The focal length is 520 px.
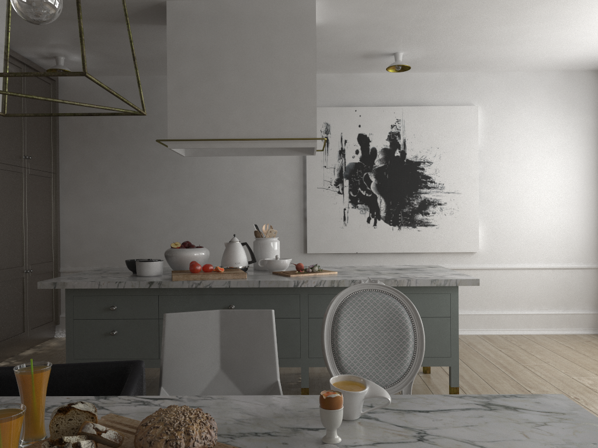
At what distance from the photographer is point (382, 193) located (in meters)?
4.66

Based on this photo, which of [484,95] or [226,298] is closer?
[226,298]

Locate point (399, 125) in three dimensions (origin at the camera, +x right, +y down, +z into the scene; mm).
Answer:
(900, -890, 4655)

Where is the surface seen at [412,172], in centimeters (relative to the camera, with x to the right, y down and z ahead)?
(102, -46, 466)

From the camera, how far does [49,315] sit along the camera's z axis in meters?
4.59

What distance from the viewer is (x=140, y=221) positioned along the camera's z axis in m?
4.72

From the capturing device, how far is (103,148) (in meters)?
4.72

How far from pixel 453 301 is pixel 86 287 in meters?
1.99

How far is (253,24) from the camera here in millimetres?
3116

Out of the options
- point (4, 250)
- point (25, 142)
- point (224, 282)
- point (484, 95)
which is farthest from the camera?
point (484, 95)

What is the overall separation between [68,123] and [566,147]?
4.52m

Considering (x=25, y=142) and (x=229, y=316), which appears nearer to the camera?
(x=229, y=316)

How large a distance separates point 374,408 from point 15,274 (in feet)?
12.2

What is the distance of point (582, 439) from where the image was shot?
42.1 inches

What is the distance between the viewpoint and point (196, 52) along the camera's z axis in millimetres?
3121

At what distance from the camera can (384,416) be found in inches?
47.4

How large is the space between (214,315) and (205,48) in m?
1.96

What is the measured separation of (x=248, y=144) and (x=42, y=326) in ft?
8.79

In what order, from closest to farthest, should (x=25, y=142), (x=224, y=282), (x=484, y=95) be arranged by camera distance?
1. (x=224, y=282)
2. (x=25, y=142)
3. (x=484, y=95)

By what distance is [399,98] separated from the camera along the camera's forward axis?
185 inches

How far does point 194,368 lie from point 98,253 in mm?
3386

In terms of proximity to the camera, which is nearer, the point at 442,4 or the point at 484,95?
the point at 442,4

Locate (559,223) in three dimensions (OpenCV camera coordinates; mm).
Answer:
(2359, -3, 4686)
